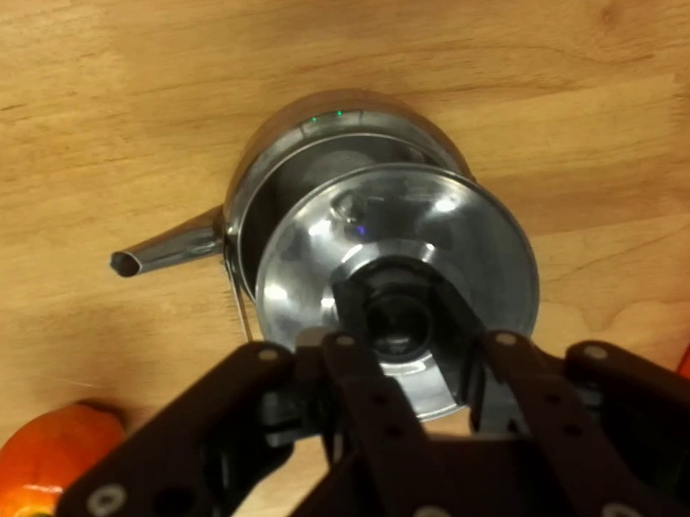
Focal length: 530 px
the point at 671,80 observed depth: 27.3 cm.
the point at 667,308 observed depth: 33.2 cm.
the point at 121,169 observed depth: 26.9 cm.
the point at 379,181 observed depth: 16.1 cm.
